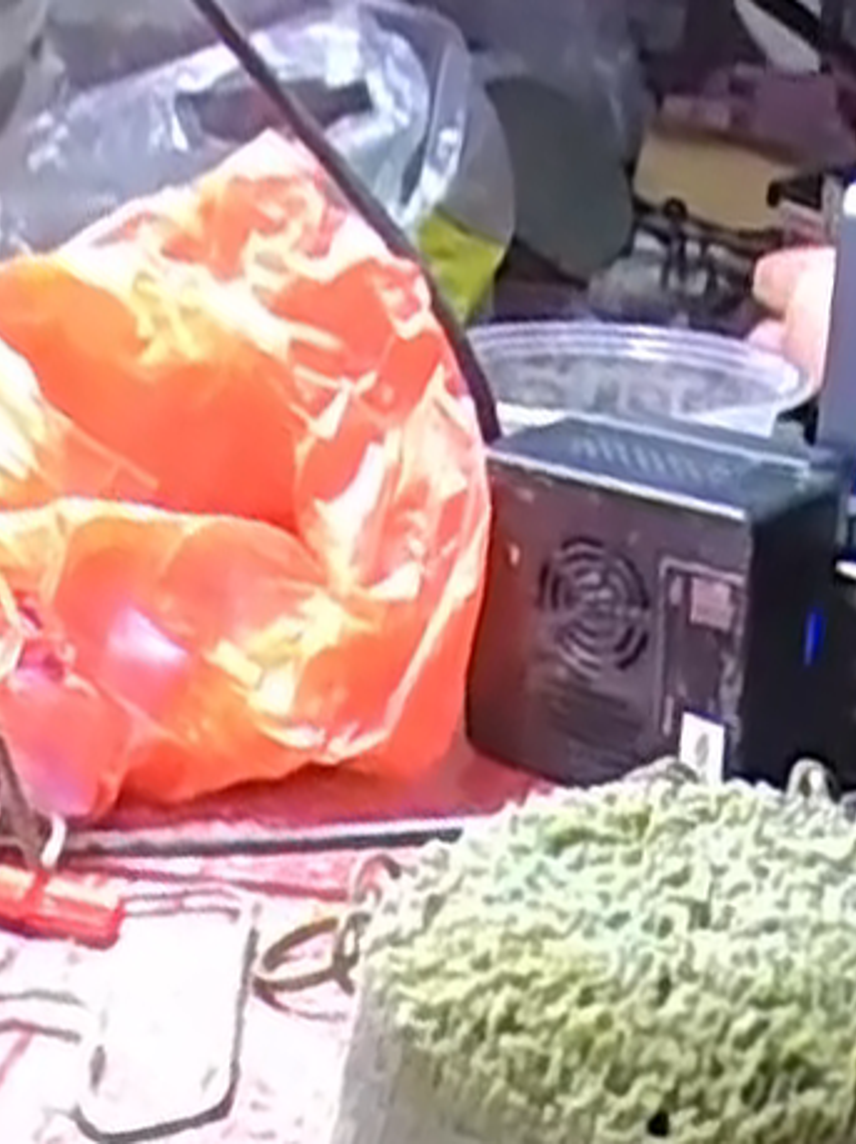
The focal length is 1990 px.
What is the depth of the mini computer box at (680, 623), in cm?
43.8
